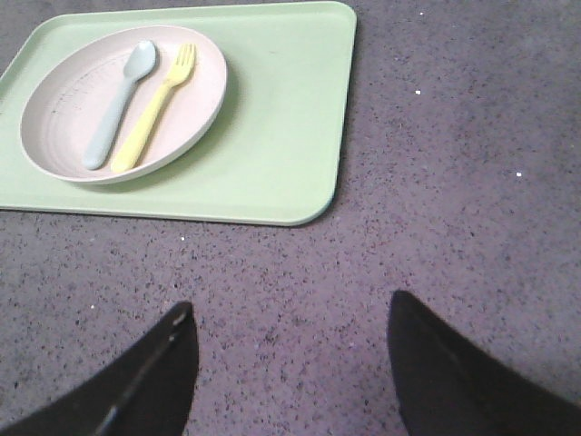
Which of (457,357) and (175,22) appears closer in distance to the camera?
(457,357)

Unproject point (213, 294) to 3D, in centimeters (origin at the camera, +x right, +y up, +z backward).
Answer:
(-5.3, -6.3, -32.1)

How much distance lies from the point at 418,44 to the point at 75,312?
0.376 m

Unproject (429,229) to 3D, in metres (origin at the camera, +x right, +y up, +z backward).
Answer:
(0.102, -0.016, -0.322)

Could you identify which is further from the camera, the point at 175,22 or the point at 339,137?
the point at 175,22

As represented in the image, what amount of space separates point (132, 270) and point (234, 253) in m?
0.080

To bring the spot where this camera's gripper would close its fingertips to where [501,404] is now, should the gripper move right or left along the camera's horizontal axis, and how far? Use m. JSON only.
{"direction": "right", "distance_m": 0.028}

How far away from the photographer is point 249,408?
277 mm

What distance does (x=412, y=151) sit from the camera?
36.2 centimetres

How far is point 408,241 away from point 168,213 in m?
0.185

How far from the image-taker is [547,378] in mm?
259

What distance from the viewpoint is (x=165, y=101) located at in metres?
0.440

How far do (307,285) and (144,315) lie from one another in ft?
0.388

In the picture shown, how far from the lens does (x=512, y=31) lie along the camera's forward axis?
41.7 cm

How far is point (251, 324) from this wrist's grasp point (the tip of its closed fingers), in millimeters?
196

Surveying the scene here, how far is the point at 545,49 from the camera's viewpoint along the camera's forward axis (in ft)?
1.305

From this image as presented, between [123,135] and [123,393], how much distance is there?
38.8cm

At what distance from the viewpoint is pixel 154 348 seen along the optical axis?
0.088 meters

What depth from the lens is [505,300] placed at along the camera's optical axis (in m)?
0.286

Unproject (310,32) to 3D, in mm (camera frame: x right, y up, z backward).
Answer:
(23, 179, -460)

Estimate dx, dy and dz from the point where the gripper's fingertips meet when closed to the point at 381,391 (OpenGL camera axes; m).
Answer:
(0.053, -0.078, -0.153)

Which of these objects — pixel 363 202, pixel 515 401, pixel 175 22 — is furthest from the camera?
pixel 175 22

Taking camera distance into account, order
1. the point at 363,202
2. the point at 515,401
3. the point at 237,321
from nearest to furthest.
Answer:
the point at 515,401, the point at 237,321, the point at 363,202

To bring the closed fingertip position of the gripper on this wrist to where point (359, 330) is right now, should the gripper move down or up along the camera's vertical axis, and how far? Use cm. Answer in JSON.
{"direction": "down", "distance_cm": 4.8}

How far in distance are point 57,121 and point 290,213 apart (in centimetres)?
27.6

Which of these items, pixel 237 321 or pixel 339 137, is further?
pixel 339 137

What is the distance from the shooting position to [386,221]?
13.01 inches
